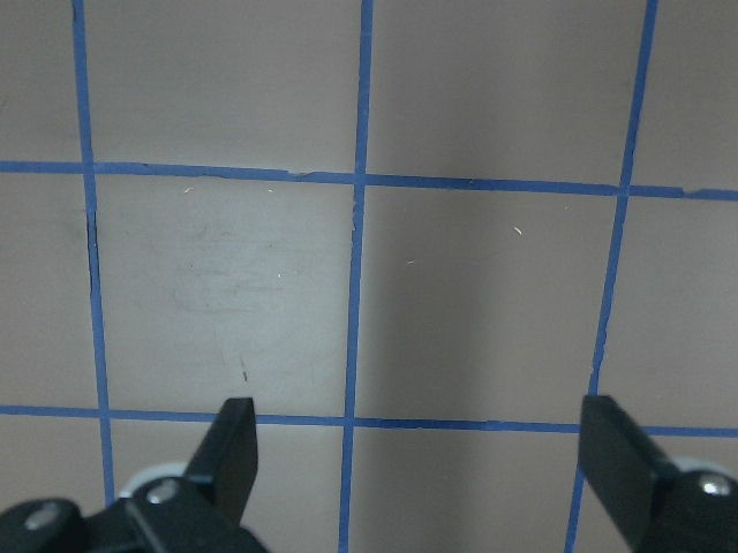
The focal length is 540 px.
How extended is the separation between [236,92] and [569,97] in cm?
28.8

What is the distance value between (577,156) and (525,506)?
0.359 m

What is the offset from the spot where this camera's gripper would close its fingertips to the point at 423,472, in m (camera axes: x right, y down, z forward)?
(0.035, 0.164, 0.393)

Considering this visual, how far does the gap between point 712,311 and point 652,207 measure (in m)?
0.123

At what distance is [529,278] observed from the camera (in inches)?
19.98

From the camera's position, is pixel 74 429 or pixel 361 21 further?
pixel 74 429

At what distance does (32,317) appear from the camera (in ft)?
1.660

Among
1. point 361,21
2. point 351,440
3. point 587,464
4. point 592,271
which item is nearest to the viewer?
point 587,464

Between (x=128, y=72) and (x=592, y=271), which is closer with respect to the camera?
(x=128, y=72)

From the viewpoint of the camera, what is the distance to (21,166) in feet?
1.558

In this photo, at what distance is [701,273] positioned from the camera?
1.675 ft

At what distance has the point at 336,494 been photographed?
55.5 cm

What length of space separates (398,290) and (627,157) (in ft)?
0.785

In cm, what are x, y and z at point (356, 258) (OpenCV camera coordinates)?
(-2.0, -1.5, 50.0)

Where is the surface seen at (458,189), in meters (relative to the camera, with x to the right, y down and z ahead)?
(0.072, -0.077, 0.487)

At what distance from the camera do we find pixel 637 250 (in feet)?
1.653

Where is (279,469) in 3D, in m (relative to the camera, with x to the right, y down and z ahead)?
(-0.101, 0.198, 0.547)

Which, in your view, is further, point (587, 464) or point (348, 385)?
point (348, 385)

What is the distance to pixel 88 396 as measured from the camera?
52.5 cm

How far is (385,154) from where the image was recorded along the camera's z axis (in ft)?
1.572

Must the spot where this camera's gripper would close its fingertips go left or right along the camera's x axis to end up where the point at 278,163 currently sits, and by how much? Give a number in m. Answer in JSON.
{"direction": "left", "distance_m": 0.100}

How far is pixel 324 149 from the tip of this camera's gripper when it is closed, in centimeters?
35.6

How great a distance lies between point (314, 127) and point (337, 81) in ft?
0.143

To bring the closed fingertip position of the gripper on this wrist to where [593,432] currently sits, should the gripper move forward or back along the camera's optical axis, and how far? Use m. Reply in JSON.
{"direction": "back", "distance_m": 0.024}

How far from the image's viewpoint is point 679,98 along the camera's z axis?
47.3 cm

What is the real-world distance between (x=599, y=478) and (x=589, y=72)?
1.390 feet

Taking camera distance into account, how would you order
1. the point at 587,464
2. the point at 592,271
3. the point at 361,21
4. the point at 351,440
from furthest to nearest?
1. the point at 351,440
2. the point at 592,271
3. the point at 361,21
4. the point at 587,464
